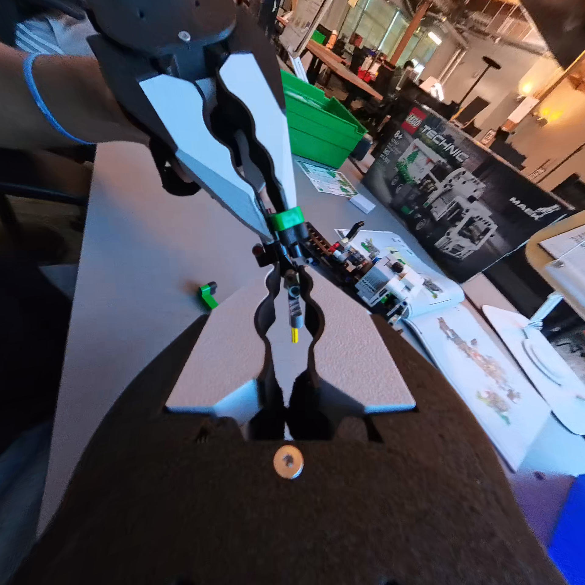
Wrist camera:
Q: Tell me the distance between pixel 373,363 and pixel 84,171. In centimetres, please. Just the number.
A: 44.0
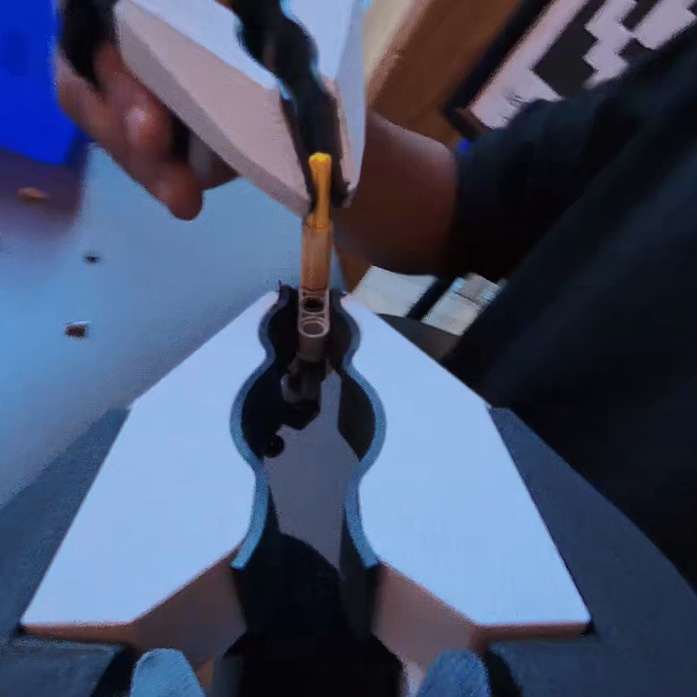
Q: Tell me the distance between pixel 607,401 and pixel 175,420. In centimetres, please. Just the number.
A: 24.1
